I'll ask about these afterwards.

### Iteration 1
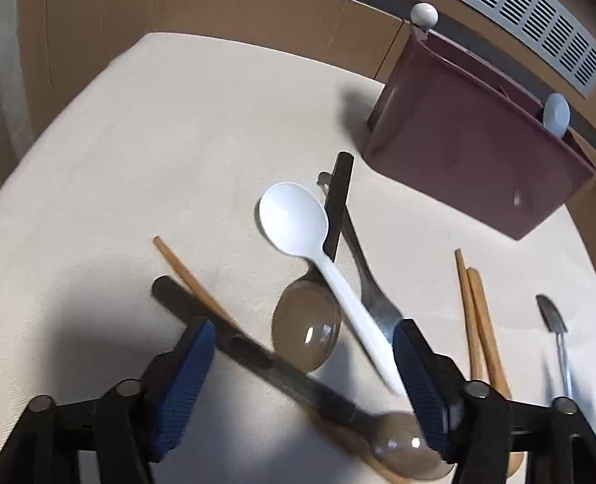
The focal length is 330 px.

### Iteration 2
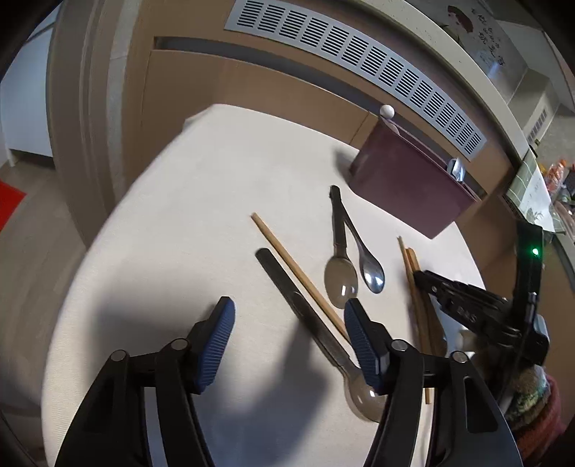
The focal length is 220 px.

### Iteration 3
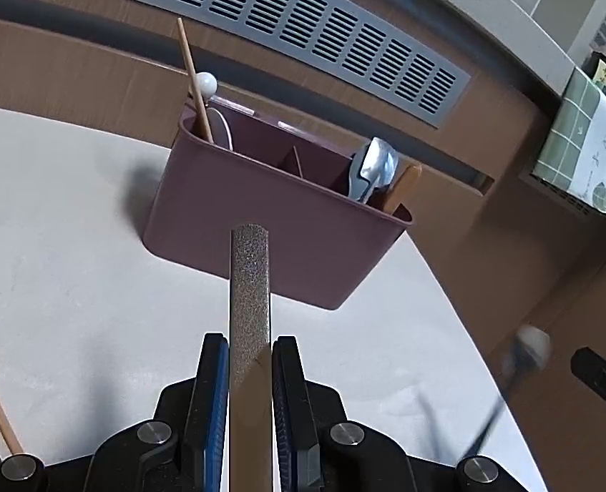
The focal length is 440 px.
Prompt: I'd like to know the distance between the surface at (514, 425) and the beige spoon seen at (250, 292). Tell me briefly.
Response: About 37.8 cm, straight-line.

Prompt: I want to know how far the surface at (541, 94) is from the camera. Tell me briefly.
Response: Maybe 52.9 cm.

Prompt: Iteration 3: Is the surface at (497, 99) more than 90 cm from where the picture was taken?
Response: No.

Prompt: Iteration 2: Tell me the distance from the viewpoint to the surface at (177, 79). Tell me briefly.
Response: Around 29.1 cm.

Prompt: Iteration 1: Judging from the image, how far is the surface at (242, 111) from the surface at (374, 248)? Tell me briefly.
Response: Around 14.3 cm.

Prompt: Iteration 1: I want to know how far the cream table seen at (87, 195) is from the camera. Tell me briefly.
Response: Depth: 15.6 cm.

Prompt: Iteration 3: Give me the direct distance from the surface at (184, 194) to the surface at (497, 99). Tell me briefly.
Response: Straight line: 43.5 cm.

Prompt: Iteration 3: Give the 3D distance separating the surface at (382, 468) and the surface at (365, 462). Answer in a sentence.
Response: The distance is about 0.3 cm.

